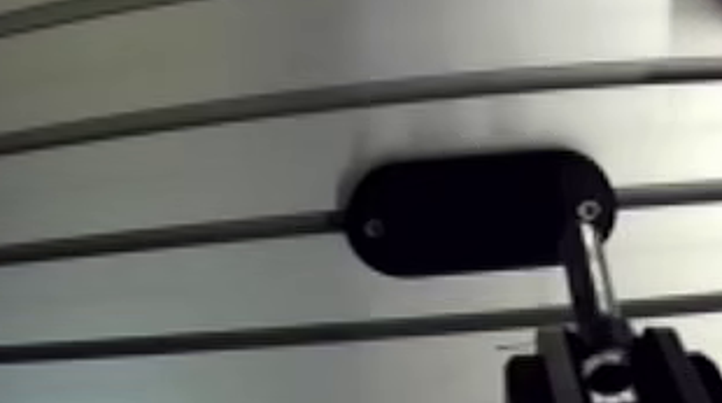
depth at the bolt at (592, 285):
0.186 metres
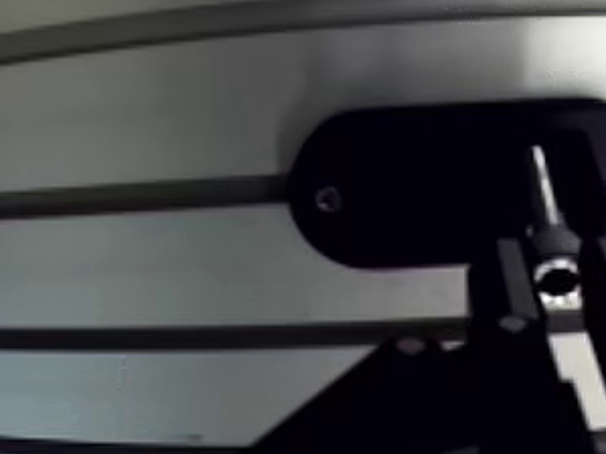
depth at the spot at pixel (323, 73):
0.211 metres
